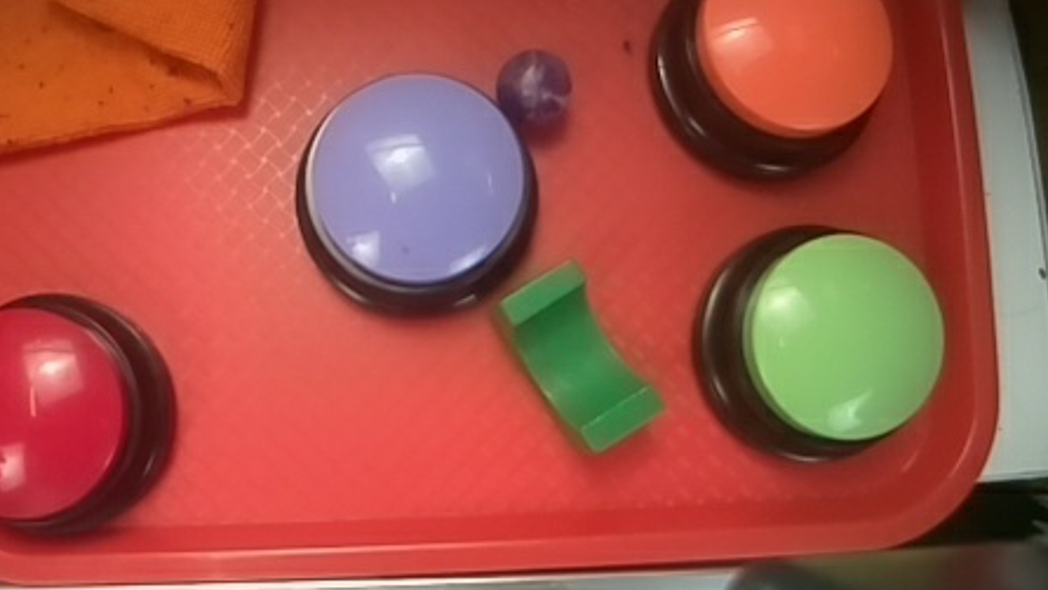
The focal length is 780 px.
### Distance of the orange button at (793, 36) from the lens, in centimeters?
Its depth is about 26.0 cm.

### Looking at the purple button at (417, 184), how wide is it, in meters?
About 0.078 m across.

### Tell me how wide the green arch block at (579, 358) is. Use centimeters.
3.1 cm, roughly.

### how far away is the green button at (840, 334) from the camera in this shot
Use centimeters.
The depth is 25.7 cm.

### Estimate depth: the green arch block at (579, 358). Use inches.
Depth: 11.0 in.

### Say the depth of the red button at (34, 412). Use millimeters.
That's 249 mm.

